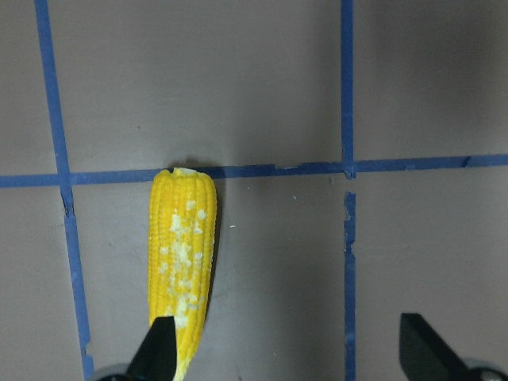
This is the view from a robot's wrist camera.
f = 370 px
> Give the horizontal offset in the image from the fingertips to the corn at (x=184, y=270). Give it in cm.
Roughly 6.6 cm to the left for the corn at (x=184, y=270).
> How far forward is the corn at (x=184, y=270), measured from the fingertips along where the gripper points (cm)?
About 10.8 cm, forward only.
